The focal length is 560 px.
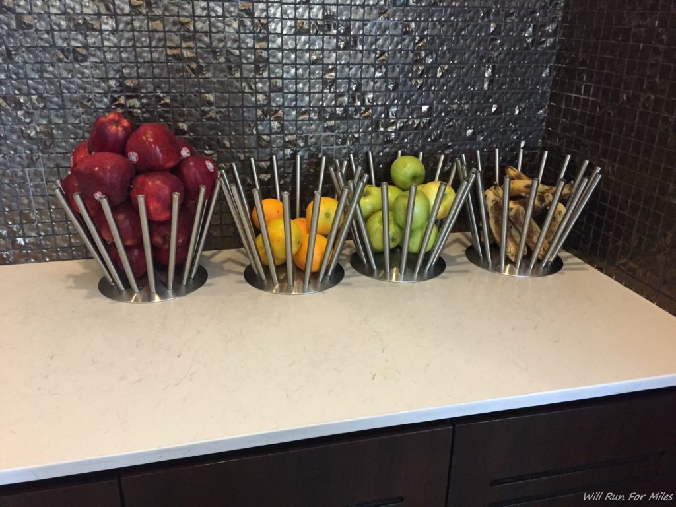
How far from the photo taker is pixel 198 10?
3.21ft

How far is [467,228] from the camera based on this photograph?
1250 millimetres

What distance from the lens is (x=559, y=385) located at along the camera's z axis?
0.73 meters

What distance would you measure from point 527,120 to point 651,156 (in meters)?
0.33

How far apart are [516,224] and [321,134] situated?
0.42 metres

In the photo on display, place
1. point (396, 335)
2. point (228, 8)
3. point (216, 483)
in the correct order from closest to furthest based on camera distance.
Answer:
point (216, 483), point (396, 335), point (228, 8)

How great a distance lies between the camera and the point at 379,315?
89 centimetres

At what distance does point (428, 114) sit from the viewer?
3.76 feet

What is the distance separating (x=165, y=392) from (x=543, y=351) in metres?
0.52

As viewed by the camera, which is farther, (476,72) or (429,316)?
(476,72)

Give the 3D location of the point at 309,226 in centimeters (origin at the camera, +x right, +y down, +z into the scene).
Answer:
(-5, -5, 100)

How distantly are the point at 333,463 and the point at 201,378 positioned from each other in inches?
7.9

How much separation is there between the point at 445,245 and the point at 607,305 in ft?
1.12

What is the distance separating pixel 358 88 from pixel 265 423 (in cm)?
69

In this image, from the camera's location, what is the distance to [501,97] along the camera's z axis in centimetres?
117

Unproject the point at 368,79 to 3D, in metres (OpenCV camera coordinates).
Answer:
(0.06, -0.34, 1.09)

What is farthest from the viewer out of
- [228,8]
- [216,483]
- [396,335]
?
[228,8]

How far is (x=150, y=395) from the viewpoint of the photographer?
696 millimetres

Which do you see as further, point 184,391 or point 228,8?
point 228,8

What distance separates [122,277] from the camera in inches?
38.0

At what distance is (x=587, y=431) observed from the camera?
771mm

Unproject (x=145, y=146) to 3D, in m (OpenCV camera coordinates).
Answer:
(-0.30, -0.17, 0.87)

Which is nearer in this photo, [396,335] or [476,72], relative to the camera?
[396,335]
